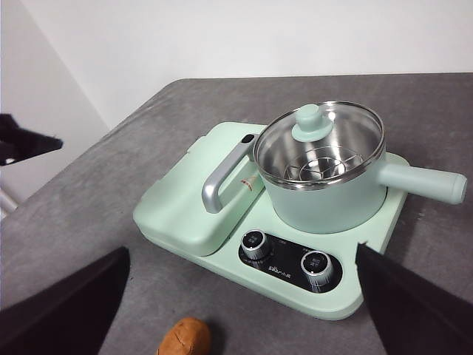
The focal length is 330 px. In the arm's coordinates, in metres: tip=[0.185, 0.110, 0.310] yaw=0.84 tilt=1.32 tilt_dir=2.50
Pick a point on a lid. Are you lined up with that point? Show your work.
Lid: at (319, 143)
Going straight down, the gripper lands: below the image
Offset right in the image: about 0.050 m
Offset up in the image: about 0.261 m
Image right, in the arm's axes = (cos(yaw), sin(yaw)) = (cos(0.84), sin(0.84)) = (0.667, 0.745)
Image up, in the arm's axes = (-sin(yaw), cos(yaw)) = (-0.745, 0.667)
Move = offset right * image right + offset up * image up = 0.050 * (0.667, 0.745) + 0.261 * (-0.745, 0.667) = (-0.161, 0.211) m
Target = tip + move = (0.185, 0.110) + (-0.161, 0.211) = (0.024, 0.321) m
Distance to move = sqrt((-0.161)^2 + 0.211^2) = 0.265 m
Lined up (within 0.02 m)? 0.265 >= 0.02, so no
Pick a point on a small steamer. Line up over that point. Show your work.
Small steamer: at (332, 188)
Going straight down, the gripper lands: below the image
Offset right in the image: about 0.048 m
Offset up in the image: about 0.201 m
Image right, in the arm's axes = (cos(yaw), sin(yaw)) = (cos(0.84), sin(0.84)) = (0.667, 0.745)
Image up, in the arm's axes = (-sin(yaw), cos(yaw)) = (-0.745, 0.667)
Move = offset right * image right + offset up * image up = 0.048 * (0.667, 0.745) + 0.201 * (-0.745, 0.667) = (-0.118, 0.170) m
Target = tip + move = (0.185, 0.110) + (-0.118, 0.170) = (0.067, 0.280) m
Distance to move = sqrt((-0.118)^2 + 0.170^2) = 0.207 m
Lined up to begin with (within 0.02 m)? 0.207 >= 0.02, so no
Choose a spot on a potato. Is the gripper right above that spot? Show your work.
Potato: at (184, 337)
Going straight down, the gripper lands: below the image
Offset right in the image: about -0.154 m
Offset up in the image: about 0.115 m
Image right, in the arm's axes = (cos(yaw), sin(yaw)) = (cos(0.84), sin(0.84)) = (0.667, 0.745)
Image up, in the arm's axes = (-sin(yaw), cos(yaw)) = (-0.745, 0.667)
Move = offset right * image right + offset up * image up = -0.154 * (0.667, 0.745) + 0.115 * (-0.745, 0.667) = (-0.188, -0.038) m
Target = tip + move = (0.185, 0.110) + (-0.188, -0.038) = (-0.003, 0.072) m
Distance to move = sqrt((-0.188)^2 + (-0.038)^2) = 0.192 m
Lined up (within 0.02 m)? 0.192 >= 0.02, so no
